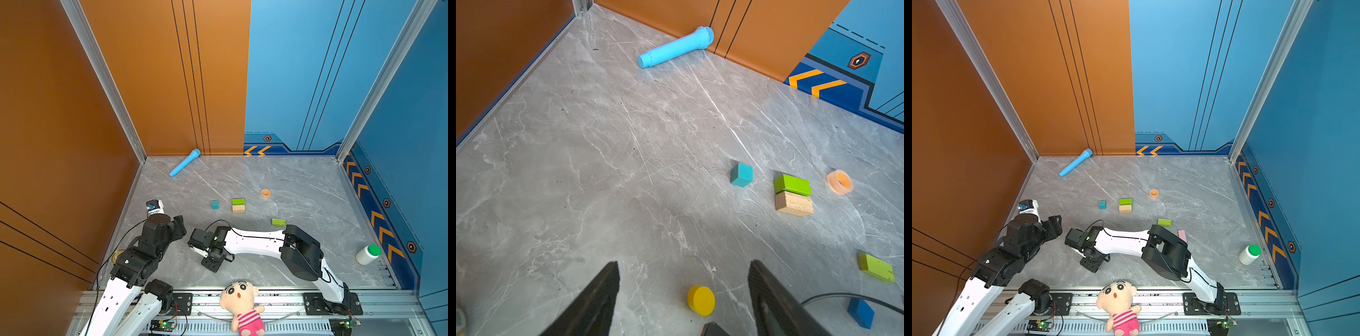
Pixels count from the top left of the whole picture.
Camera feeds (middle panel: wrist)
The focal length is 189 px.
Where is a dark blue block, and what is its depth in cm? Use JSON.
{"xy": [860, 312], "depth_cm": 31.1}
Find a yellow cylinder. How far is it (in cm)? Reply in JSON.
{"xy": [700, 300], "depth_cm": 24.4}
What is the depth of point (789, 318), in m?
0.061
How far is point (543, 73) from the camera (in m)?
0.362
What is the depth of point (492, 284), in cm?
22.2
